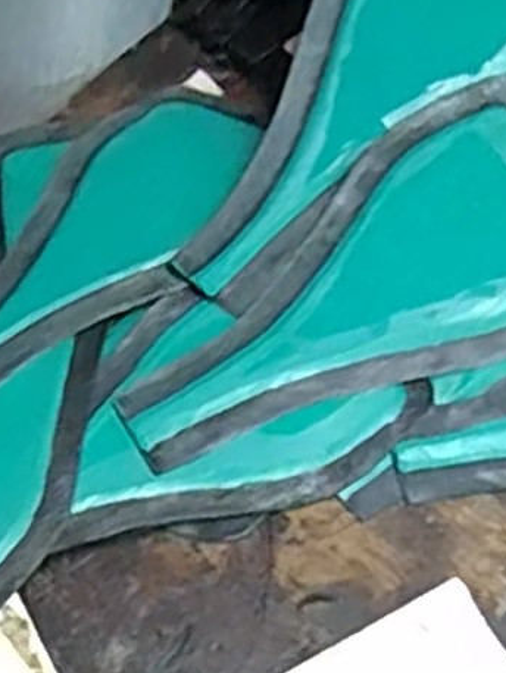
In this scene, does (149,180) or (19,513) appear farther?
(149,180)

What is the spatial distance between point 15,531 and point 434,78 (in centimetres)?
25.5

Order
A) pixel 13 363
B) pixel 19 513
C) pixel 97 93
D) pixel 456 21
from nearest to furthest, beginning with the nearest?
pixel 19 513
pixel 13 363
pixel 456 21
pixel 97 93

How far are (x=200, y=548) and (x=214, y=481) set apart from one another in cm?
2.6

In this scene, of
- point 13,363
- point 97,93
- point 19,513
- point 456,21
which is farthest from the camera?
point 97,93

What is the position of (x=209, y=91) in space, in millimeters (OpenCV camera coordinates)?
(-21, -117, 520)

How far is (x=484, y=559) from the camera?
389 mm

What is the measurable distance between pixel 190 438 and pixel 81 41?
0.226 m

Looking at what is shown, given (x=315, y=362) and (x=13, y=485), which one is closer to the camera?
(x=13, y=485)

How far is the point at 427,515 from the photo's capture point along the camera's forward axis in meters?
0.396

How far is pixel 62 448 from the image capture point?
1.242 feet

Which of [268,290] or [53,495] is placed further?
[268,290]

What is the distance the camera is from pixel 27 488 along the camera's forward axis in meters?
0.364

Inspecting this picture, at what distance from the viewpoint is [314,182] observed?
0.443 meters

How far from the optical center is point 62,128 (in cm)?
49.6

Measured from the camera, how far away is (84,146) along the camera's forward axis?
481mm

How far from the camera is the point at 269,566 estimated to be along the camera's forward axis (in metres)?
0.379

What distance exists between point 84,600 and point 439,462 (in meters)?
0.145

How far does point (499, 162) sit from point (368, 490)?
147 mm

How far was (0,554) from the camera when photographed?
345mm

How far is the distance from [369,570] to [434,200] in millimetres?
155

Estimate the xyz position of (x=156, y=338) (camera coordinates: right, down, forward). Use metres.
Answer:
(-0.038, 0.001, 0.415)

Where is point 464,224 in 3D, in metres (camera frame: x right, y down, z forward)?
(0.085, -0.045, 0.435)
